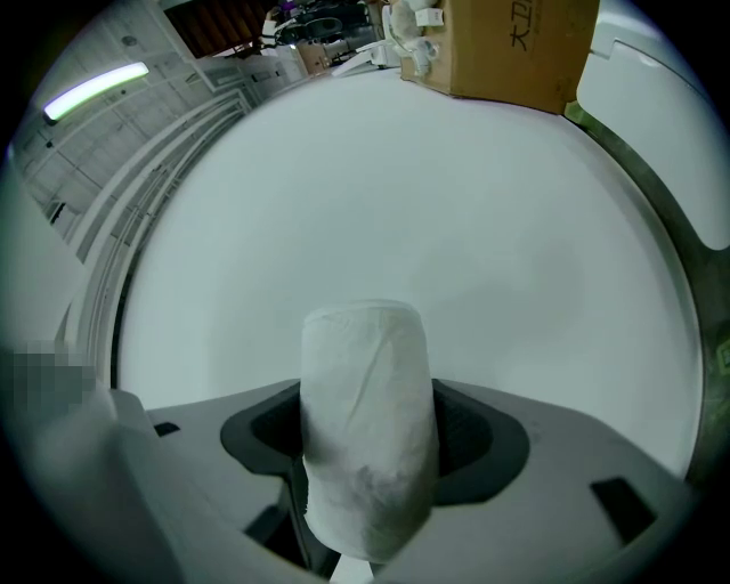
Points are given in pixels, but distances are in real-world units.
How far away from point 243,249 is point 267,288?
4.63 inches

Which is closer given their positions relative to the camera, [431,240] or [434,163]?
[431,240]

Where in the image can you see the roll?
(366, 422)

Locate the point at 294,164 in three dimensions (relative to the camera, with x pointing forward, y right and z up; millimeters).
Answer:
(346, -174, 309)

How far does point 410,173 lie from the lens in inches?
10.04

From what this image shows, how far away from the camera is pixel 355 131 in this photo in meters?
0.361

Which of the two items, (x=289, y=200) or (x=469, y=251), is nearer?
(x=469, y=251)

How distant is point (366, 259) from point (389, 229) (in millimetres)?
53

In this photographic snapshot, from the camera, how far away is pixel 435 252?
19.6cm

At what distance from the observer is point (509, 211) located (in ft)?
0.646

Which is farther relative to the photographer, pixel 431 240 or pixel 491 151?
pixel 491 151

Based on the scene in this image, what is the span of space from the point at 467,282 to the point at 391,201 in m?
0.157

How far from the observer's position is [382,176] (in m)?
0.265

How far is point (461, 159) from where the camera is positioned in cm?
25.2

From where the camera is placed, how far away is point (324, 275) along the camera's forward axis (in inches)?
8.39

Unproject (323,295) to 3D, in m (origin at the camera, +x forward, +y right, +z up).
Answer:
(0.203, -0.052, -0.005)

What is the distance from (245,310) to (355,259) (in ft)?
0.573

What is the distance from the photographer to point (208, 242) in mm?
310
